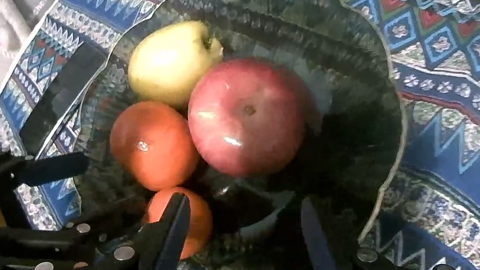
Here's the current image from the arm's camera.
### Not the length, the width: how wide is the red apple near x=245, y=109?
I'd estimate 2.6in.

### Measure the smaller orange fruit near x=151, y=143 to the red apple near x=245, y=109, straight line.
Roughly 2.6in in a straight line.

### What's the range from the camera to the smaller orange fruit near x=151, y=143?
6.8in or so.

